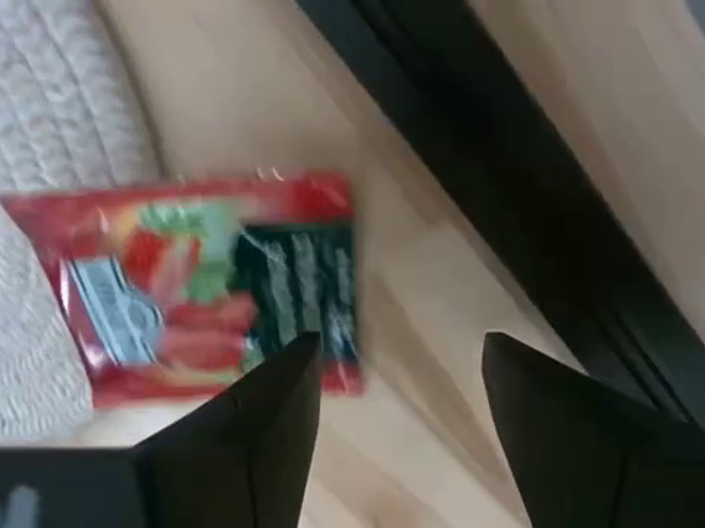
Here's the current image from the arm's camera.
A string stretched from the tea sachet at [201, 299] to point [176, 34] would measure 58 millimeters.
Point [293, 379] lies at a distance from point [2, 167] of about 95 millimeters.
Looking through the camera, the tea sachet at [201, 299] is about 112 millimeters away.
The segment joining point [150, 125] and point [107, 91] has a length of 10 millimeters.
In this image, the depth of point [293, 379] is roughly 81 millimeters.
